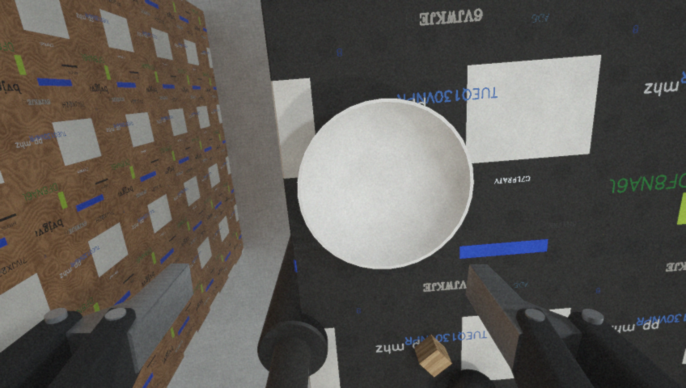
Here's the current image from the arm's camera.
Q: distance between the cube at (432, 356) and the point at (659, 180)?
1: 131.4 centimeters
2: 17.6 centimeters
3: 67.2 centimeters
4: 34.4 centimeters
4: 34.4 centimeters
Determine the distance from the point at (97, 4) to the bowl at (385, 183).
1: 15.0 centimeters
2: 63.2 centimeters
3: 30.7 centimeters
2: 63.2 centimeters
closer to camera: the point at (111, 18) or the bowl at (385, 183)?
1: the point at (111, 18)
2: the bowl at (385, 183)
2: the bowl at (385, 183)
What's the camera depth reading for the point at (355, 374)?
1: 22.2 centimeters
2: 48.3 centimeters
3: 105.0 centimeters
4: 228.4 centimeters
2: 48.3 centimeters
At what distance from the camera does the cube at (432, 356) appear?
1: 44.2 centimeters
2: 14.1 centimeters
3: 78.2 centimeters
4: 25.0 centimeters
1: 44.2 centimeters
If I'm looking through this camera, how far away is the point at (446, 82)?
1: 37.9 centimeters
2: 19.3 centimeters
1: 37.9 centimeters
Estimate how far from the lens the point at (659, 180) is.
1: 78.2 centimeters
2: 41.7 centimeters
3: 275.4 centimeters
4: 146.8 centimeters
2: 41.7 centimeters
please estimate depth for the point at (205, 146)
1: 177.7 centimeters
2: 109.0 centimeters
2: 109.0 centimeters
